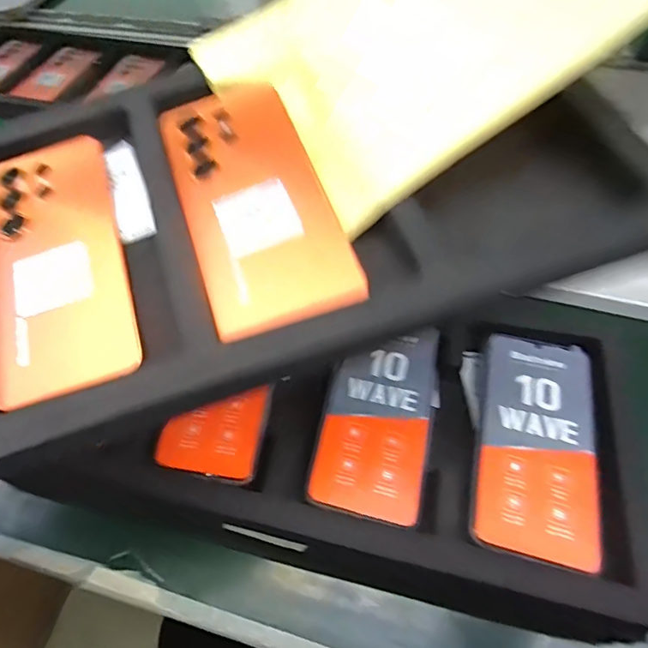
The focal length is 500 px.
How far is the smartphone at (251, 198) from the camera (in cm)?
28.0
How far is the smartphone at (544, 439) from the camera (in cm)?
36.4
